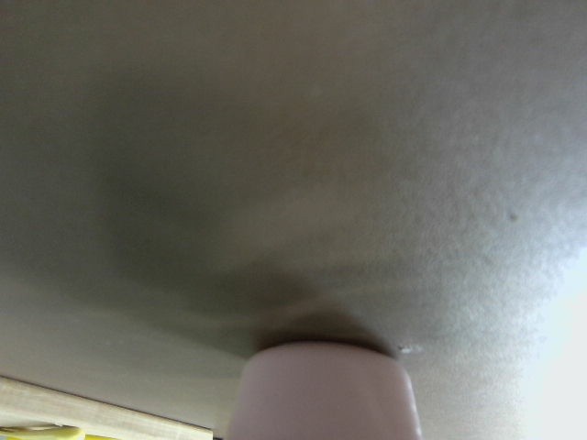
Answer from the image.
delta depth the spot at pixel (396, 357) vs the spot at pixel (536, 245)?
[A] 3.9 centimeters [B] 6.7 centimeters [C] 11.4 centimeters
B
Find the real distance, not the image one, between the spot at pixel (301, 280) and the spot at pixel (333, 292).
0.9 centimeters
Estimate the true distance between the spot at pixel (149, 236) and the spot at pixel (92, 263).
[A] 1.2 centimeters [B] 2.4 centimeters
B
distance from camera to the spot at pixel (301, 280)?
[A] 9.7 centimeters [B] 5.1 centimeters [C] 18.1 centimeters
A
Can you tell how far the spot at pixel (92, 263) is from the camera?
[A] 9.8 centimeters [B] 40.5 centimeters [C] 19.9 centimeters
A
